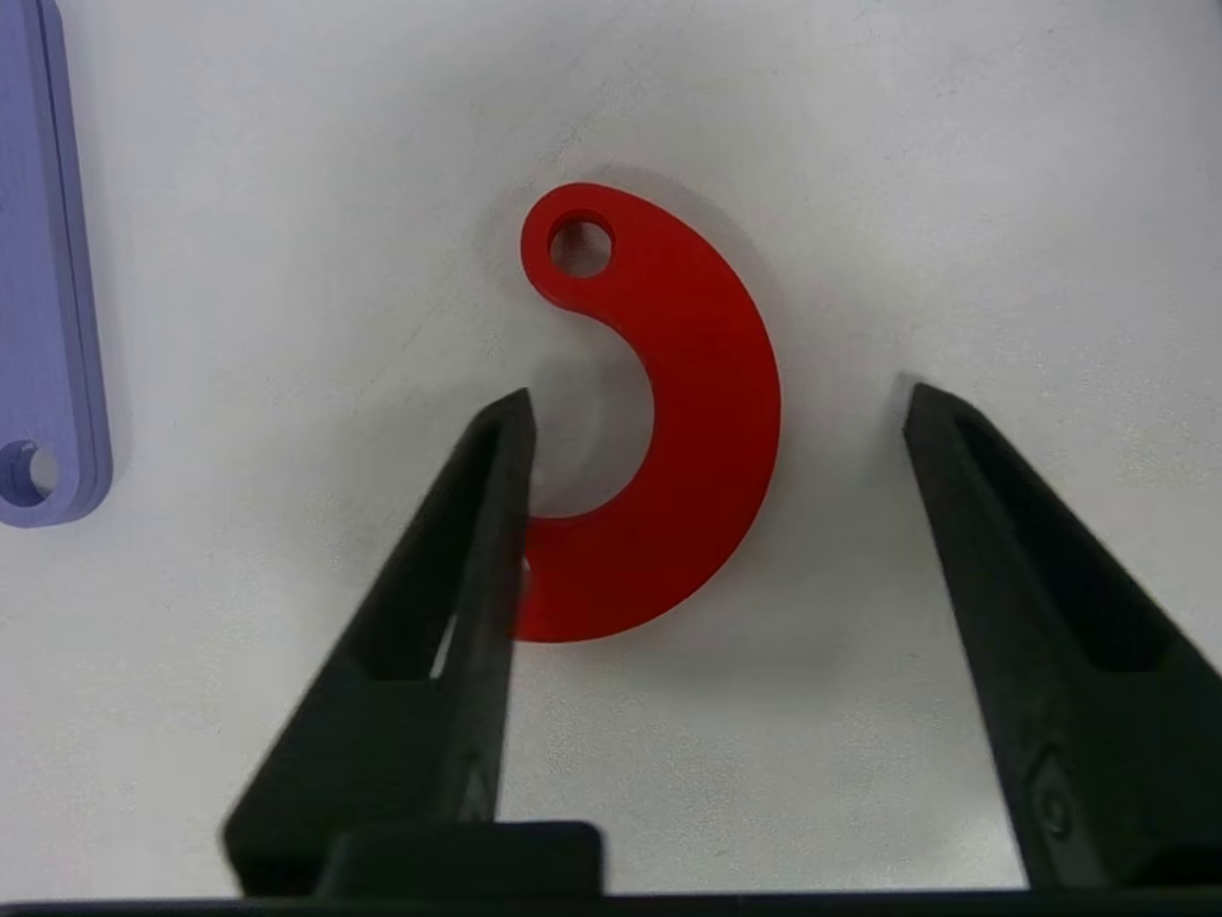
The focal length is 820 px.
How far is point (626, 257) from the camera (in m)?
0.12
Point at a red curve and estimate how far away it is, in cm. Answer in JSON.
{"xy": [681, 422], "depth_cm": 12.0}
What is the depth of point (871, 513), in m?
0.12
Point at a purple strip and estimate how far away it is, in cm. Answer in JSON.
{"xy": [13, 269], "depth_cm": 12.4}
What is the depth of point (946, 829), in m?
0.12
